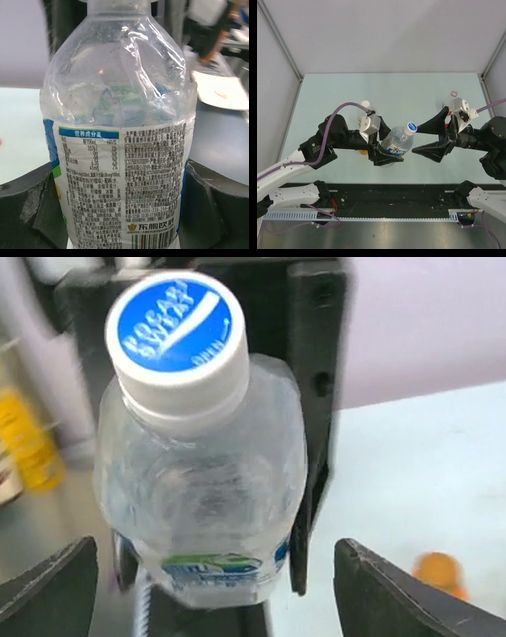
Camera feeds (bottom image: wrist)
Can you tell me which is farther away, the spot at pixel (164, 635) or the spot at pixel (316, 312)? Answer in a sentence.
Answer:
Of the spot at pixel (164, 635) and the spot at pixel (316, 312), the one farther from the camera is the spot at pixel (164, 635).
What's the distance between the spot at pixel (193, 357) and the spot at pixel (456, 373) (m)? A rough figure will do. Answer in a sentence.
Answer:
In the real scene, the spot at pixel (193, 357) and the spot at pixel (456, 373) are separated by 0.91 m, point to point.
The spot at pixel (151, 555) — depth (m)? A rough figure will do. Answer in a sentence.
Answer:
The z-distance from the camera to the spot at pixel (151, 555) is 0.15 m.
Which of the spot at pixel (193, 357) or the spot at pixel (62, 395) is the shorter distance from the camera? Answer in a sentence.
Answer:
The nearer to the camera, of the spot at pixel (193, 357) and the spot at pixel (62, 395), is the spot at pixel (193, 357).
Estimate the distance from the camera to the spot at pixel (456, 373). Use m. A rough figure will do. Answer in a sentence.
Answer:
The camera depth at the spot at pixel (456, 373) is 0.93 m.
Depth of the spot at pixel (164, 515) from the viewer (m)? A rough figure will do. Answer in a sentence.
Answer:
The distance between the camera and the spot at pixel (164, 515) comes out to 0.14 m.
